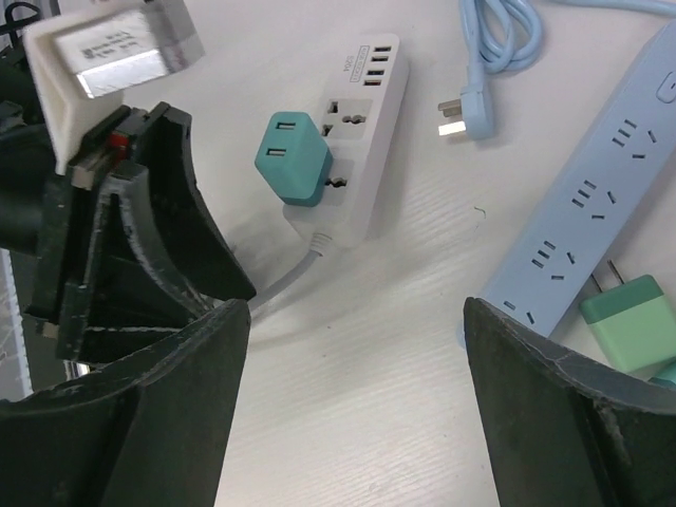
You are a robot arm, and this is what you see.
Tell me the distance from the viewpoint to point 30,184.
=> 19.9 cm
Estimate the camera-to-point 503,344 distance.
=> 10.5 cm
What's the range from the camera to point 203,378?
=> 10.8 cm
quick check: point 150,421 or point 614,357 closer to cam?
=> Point 150,421
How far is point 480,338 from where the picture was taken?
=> 12.6 cm
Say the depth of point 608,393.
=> 7.0 cm
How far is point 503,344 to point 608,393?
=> 3.5 cm
